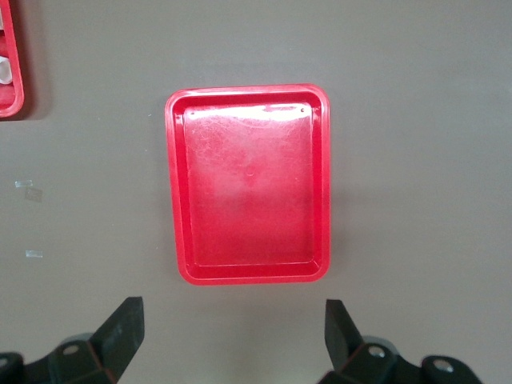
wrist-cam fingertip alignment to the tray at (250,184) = Right by 0 mm, up by 31 mm.
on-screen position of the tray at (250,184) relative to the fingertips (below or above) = Above.
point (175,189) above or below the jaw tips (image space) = Above.
